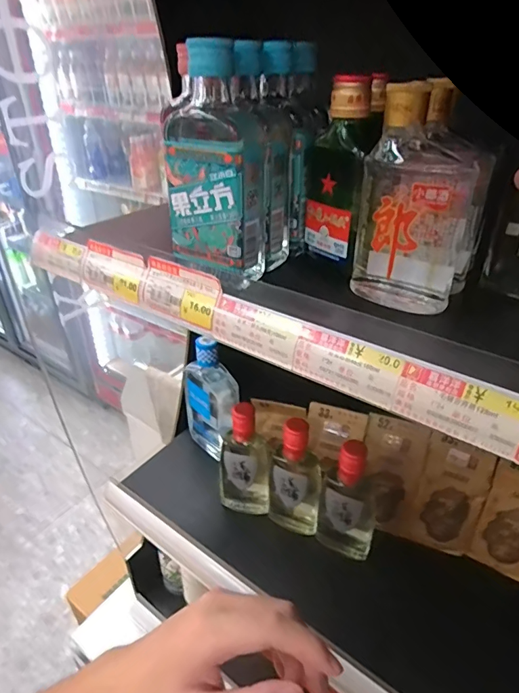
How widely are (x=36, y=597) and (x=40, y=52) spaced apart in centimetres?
212.3

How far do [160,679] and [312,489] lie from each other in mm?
278

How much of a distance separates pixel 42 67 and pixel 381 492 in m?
2.174

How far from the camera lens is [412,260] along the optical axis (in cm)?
30.5

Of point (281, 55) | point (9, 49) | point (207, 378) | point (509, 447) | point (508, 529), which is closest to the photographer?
point (509, 447)

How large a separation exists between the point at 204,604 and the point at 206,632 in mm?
23

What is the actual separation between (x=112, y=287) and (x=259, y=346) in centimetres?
14.7

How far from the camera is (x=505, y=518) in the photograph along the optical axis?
47.3 centimetres

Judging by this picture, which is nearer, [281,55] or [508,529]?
[281,55]

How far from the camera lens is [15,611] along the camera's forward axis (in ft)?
5.562

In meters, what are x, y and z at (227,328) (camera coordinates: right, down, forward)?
(-0.021, -0.012, 0.295)

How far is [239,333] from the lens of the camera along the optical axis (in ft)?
0.955

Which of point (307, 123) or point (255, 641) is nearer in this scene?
point (255, 641)

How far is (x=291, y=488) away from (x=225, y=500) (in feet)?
0.394

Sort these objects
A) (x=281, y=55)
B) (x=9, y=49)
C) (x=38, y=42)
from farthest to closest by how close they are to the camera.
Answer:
(x=9, y=49) > (x=38, y=42) > (x=281, y=55)

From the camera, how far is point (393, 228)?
0.275m

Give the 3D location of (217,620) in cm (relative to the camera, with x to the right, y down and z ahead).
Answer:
(-2.6, 17.0, 27.9)

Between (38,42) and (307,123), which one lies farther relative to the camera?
(38,42)

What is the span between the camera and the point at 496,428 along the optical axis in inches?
8.36

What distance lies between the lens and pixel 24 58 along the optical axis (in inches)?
81.86

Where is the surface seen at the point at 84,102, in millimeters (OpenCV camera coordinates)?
(-682, -948, 1749)

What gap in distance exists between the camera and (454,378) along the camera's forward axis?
0.729ft

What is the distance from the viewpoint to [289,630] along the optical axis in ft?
0.879
